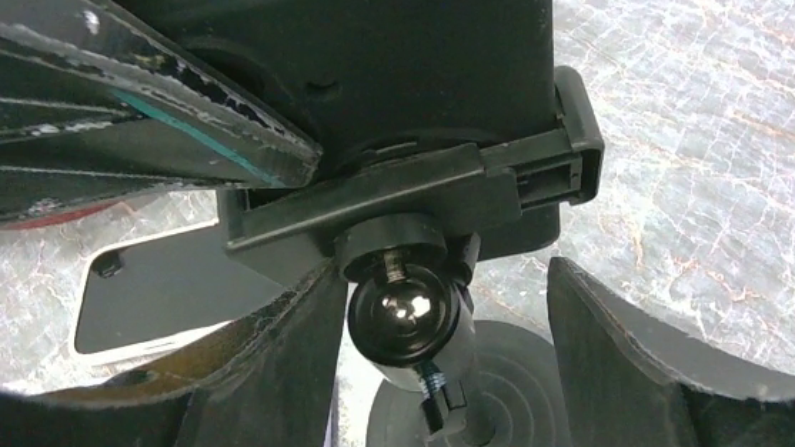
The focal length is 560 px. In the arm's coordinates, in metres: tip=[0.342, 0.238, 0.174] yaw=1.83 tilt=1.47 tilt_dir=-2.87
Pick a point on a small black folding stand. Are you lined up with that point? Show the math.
Small black folding stand: at (353, 76)
Where the gripper would land if lowered vertically: (447, 273)
Error right in the picture ≈ -0.010 m
Error up in the picture ≈ 0.007 m
Picture right, in the arm's axes = (cos(yaw), sin(yaw)) = (cos(1.83), sin(1.83)) = (-0.256, 0.967)
Picture up, in the arm's axes = (-sin(yaw), cos(yaw)) = (-0.967, -0.256)
Move = error right × picture right + error up × picture up = -0.010 × (-0.256, 0.967) + 0.007 × (-0.967, -0.256) = (-0.004, -0.011) m
Target = tip + move = (0.342, 0.238) + (-0.004, -0.011) = (0.338, 0.227) m
Length of the move = √((-0.004)² + (-0.011)²) = 0.012 m
Lined up (within 0.02 m)? 0.012 < 0.02, so yes
